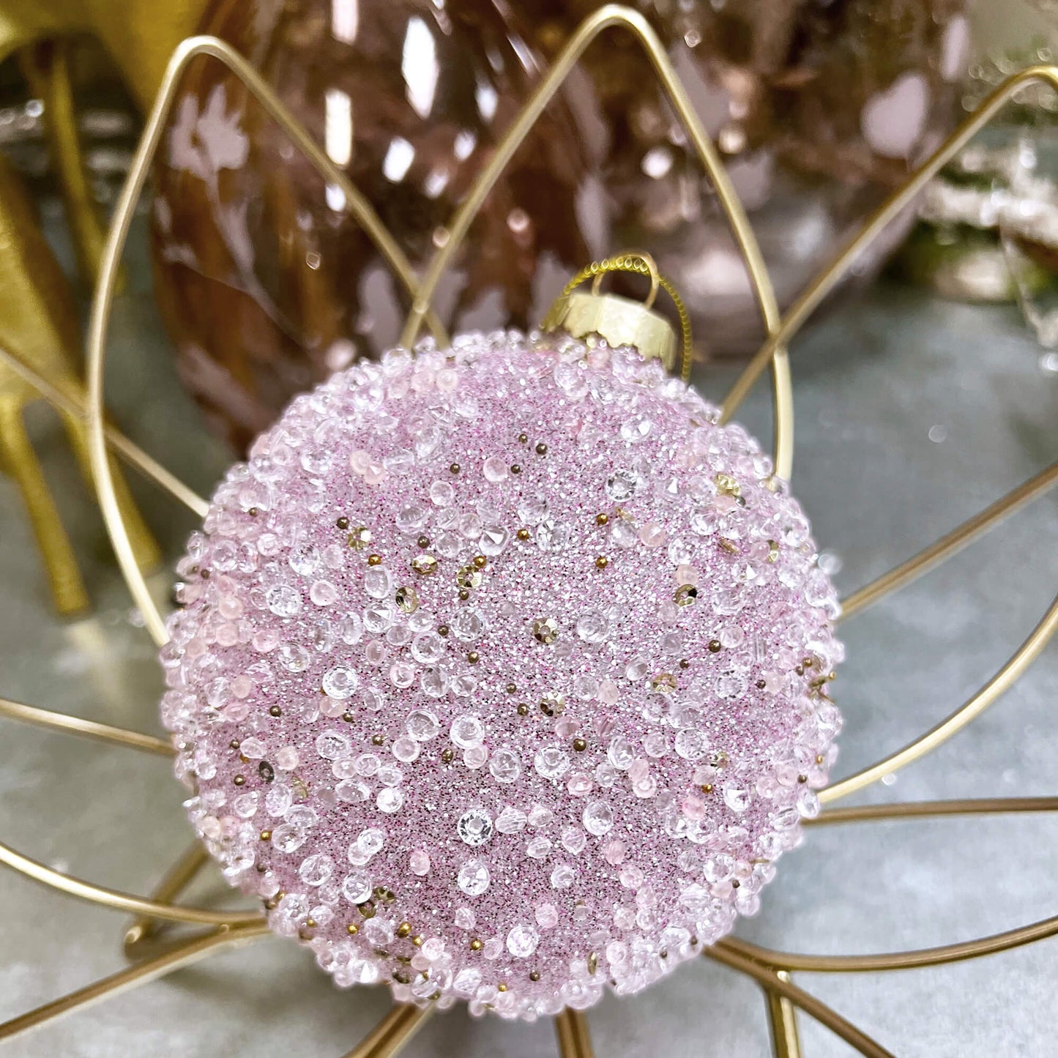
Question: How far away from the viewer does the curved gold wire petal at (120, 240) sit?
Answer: 20.2 cm

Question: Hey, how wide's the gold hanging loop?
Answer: 1.8 cm

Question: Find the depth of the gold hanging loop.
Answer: 20.2 cm

